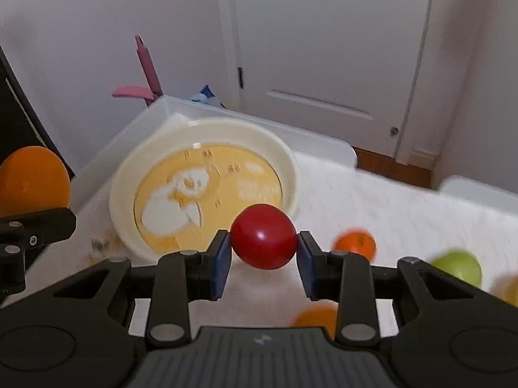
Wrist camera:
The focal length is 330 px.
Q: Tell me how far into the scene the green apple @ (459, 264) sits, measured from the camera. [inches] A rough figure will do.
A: about 9 inches
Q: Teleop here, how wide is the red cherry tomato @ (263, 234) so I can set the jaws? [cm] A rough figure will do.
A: about 3 centimetres
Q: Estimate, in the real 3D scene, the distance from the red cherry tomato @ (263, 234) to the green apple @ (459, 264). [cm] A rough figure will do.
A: about 20 centimetres
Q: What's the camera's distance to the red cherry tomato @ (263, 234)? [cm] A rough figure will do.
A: about 13 centimetres
